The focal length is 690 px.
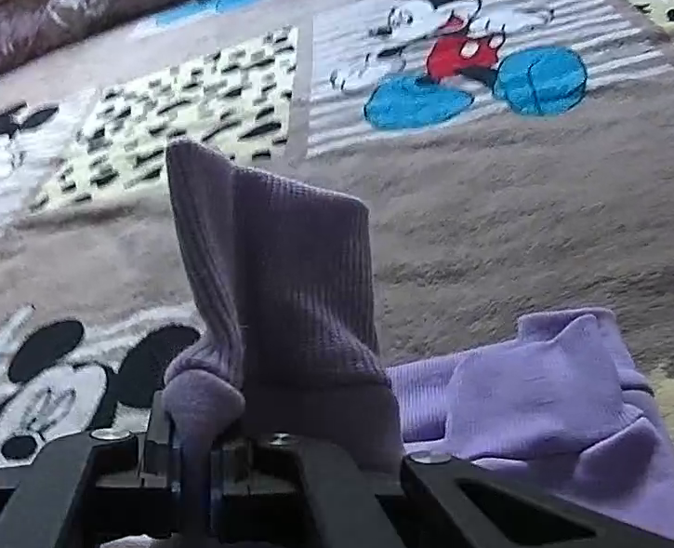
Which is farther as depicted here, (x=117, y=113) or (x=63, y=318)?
(x=117, y=113)

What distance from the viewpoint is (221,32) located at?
83.9 cm

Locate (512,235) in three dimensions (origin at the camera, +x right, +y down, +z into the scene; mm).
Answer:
(101, -21, 387)

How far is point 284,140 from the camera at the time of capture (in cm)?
55.9

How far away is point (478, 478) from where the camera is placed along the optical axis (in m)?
0.086

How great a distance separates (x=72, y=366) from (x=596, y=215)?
0.331 metres

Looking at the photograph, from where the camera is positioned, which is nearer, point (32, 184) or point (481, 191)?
point (481, 191)

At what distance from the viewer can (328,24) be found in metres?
0.738

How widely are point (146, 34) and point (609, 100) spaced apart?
2.352 ft

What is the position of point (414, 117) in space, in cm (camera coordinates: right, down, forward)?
(6.2, -11.9, 52.4)

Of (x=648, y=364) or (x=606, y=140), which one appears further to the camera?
(x=606, y=140)

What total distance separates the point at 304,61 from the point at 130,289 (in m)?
0.337

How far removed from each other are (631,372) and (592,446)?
4.2 centimetres

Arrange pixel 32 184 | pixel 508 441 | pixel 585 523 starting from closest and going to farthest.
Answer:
pixel 585 523 < pixel 508 441 < pixel 32 184

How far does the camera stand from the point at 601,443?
244mm

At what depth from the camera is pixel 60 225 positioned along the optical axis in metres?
0.568

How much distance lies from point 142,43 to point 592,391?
846mm

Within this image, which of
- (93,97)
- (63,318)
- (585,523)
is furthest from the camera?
(93,97)

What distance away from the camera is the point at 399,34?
65.9cm

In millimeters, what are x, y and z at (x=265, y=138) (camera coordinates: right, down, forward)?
(-59, -114, 571)

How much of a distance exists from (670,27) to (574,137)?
0.181m

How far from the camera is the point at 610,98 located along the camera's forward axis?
0.463 metres

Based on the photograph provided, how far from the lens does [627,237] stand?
357 mm
